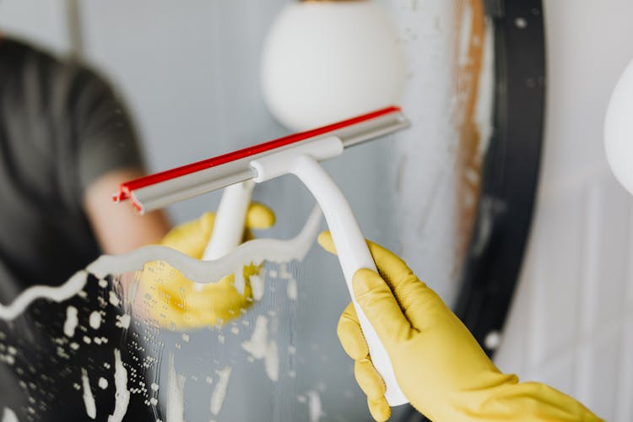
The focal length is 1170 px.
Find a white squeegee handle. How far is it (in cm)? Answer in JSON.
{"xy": [339, 233], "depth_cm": 84.7}
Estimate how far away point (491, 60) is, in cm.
113.8
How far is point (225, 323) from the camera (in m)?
0.889
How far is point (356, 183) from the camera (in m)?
1.016
